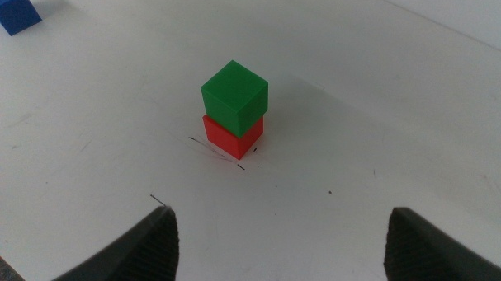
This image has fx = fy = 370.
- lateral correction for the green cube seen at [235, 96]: Left
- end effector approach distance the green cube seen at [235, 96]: 25.9 centimetres
